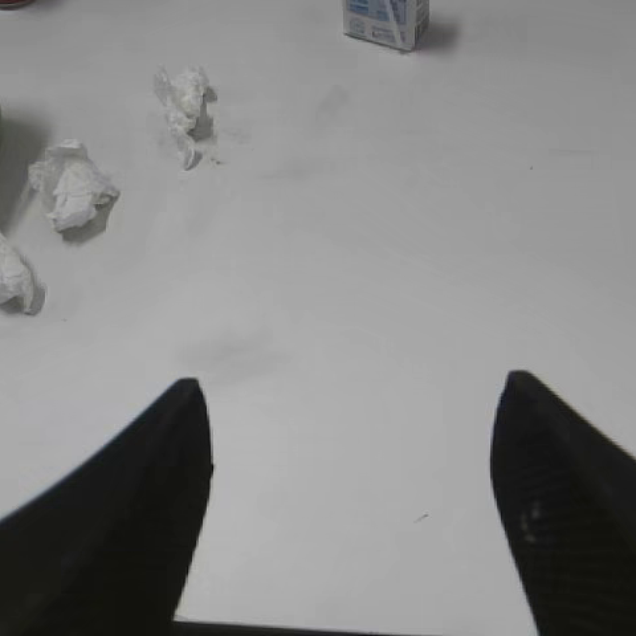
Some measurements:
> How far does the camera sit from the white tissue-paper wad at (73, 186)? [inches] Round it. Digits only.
17
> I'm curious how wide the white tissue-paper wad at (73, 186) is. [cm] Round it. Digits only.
4
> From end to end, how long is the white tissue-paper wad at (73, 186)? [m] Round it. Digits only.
0.05
